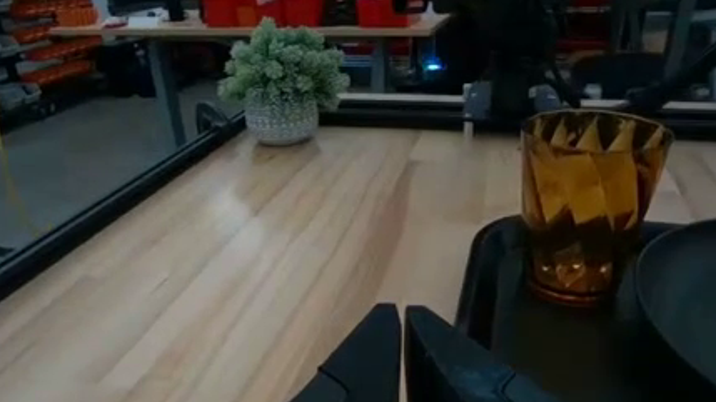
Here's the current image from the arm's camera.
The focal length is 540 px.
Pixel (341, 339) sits 0.349 m from the camera.
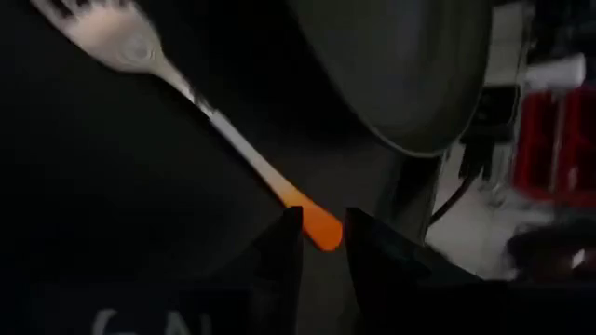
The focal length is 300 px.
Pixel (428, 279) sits 0.059 m from the camera.
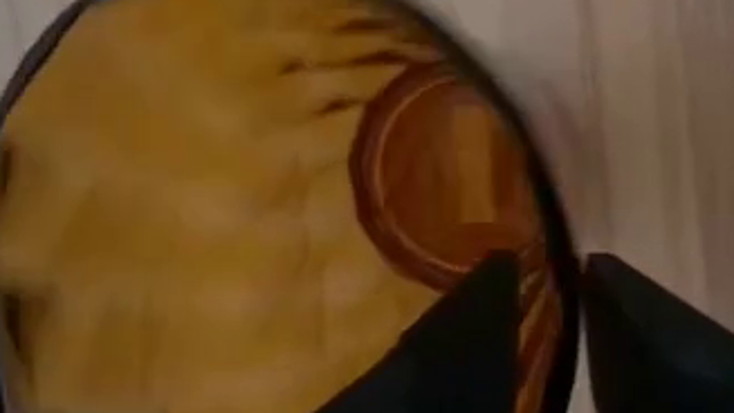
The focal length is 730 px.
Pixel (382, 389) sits 0.066 m from the camera.
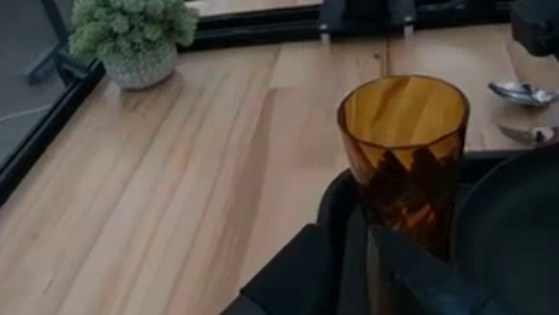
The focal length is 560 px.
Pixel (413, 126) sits 0.416 m from the camera.
